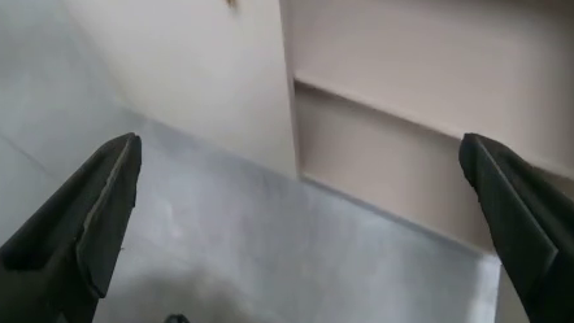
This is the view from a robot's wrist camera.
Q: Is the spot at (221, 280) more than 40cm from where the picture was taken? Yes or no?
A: Yes.
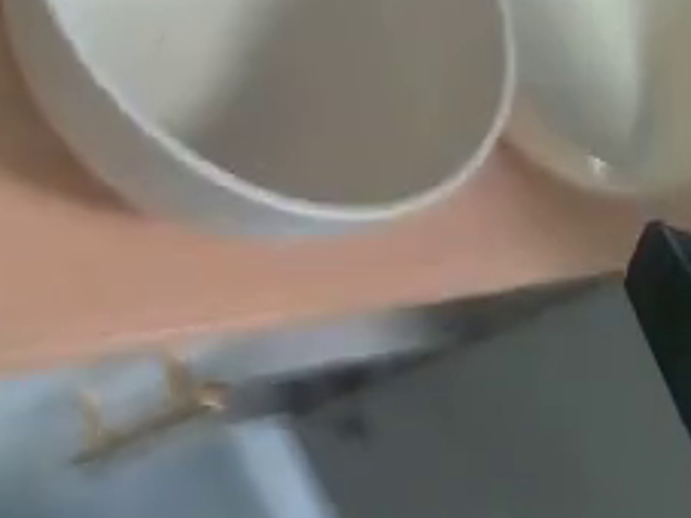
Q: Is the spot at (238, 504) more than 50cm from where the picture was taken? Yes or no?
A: Yes.
